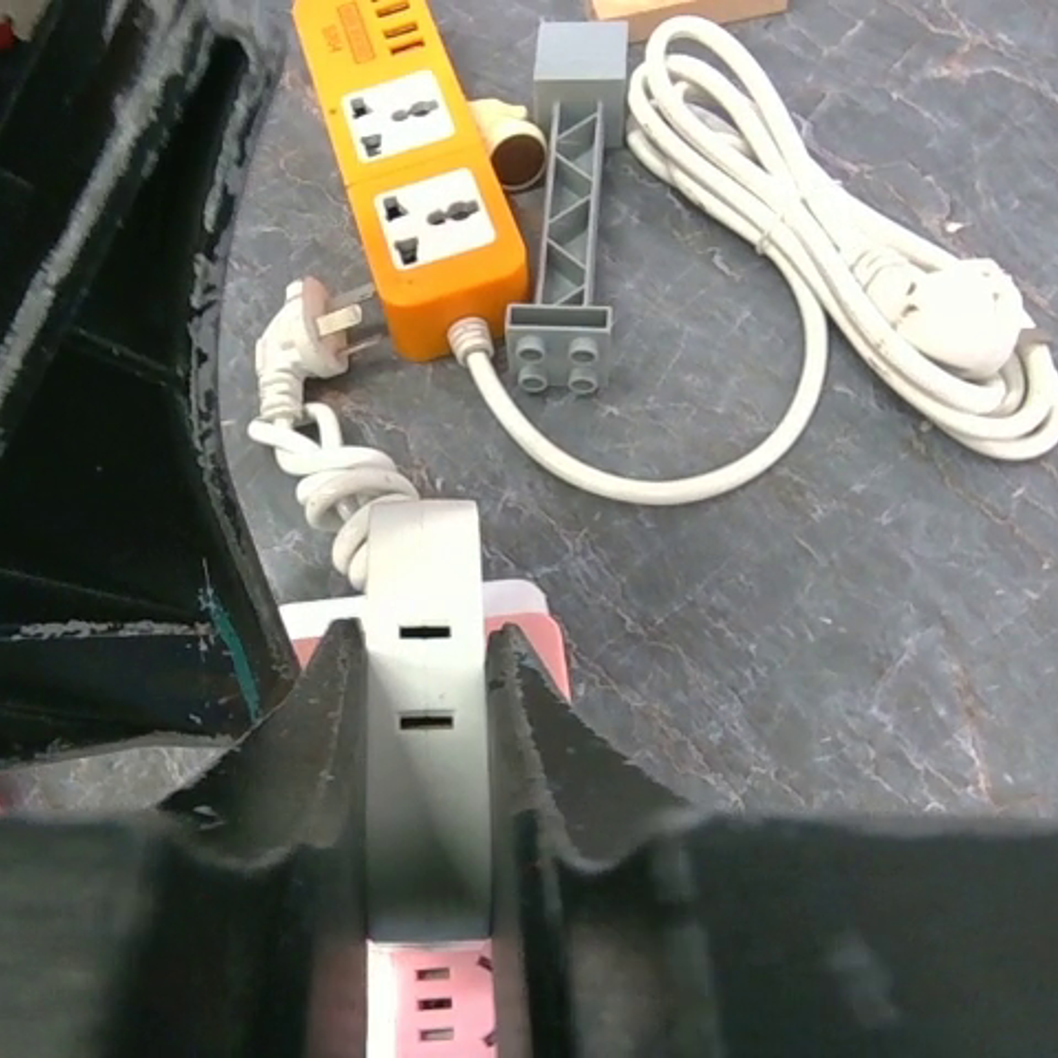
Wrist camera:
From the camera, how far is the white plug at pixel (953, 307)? 0.267 m.
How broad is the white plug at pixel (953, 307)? 0.037 m.
